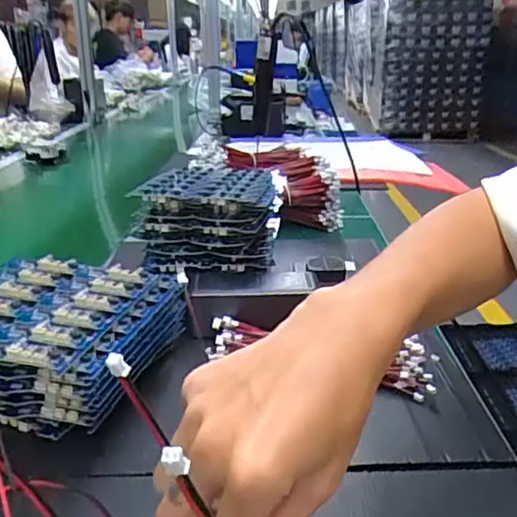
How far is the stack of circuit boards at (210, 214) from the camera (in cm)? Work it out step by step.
Endpoints: (127, 237), (274, 237)
True span ≈ 16.7 cm
Apparent span = 274 - 127 = 147 px
Focal length ≈ 590 px
Distance from the camera = focal length * true span / apparent span = 590 * 16.7 / 147 = 67.0 cm
